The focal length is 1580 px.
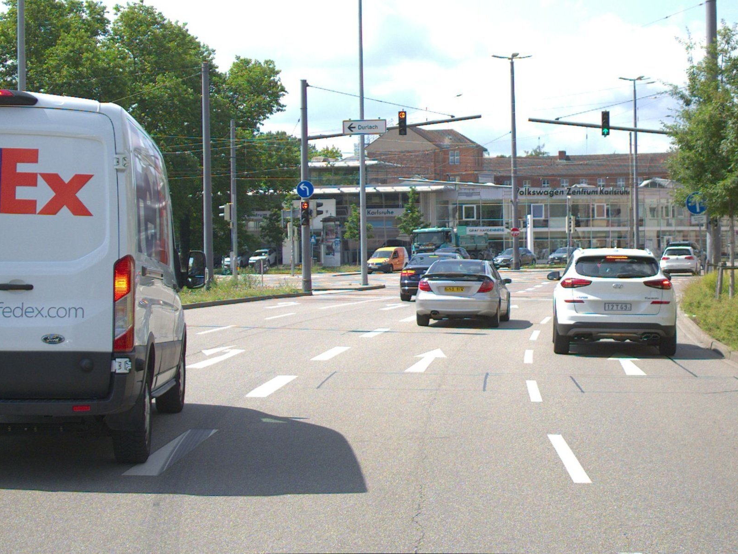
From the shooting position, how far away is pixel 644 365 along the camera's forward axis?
72.6ft

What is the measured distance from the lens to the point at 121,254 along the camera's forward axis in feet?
32.9

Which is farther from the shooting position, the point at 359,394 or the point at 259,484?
the point at 359,394

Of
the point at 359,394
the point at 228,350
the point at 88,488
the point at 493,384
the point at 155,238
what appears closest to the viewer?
the point at 88,488

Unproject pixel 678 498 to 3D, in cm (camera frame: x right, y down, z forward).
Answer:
(199, 141, 1014)

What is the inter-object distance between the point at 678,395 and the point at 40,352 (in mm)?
9271

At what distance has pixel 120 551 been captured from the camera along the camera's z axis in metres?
8.26

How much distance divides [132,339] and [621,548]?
3.49 meters

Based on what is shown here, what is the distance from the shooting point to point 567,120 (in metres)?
53.5

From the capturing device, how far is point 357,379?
19189 mm

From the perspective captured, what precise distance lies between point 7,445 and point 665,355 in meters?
15.0

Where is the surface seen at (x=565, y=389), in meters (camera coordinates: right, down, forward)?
(2.25, 1.29, 18.14)

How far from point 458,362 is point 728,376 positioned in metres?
3.76

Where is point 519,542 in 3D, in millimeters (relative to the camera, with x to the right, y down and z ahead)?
(811, 1428, 8553)

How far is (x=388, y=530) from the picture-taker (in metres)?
8.84

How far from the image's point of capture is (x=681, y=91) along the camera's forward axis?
44.8 m

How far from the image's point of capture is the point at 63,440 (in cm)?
1096

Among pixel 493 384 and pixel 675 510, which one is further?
pixel 493 384

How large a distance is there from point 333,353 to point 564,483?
13.0 metres

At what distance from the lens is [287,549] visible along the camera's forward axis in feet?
27.2

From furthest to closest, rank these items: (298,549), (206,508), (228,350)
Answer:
(228,350), (206,508), (298,549)

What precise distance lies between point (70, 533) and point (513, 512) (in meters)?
2.64
